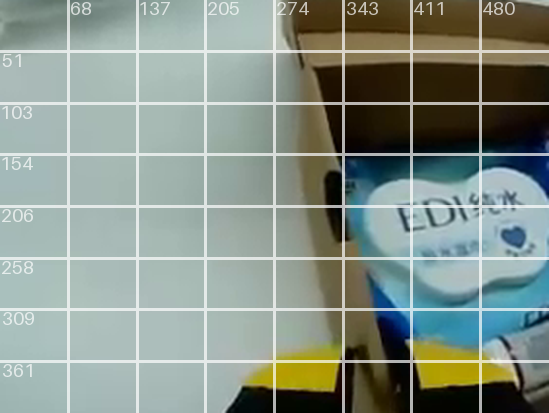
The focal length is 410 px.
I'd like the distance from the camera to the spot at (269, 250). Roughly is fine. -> 229 mm
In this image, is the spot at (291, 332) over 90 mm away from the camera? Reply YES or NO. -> YES
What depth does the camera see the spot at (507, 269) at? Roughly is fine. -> 179 mm
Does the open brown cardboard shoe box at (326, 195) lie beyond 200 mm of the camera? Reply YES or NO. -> NO
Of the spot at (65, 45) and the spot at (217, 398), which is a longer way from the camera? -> The spot at (65, 45)
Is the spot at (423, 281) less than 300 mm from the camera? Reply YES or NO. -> YES
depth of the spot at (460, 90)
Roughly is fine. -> 194 mm
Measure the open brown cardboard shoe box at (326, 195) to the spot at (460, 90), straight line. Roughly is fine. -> 108 mm
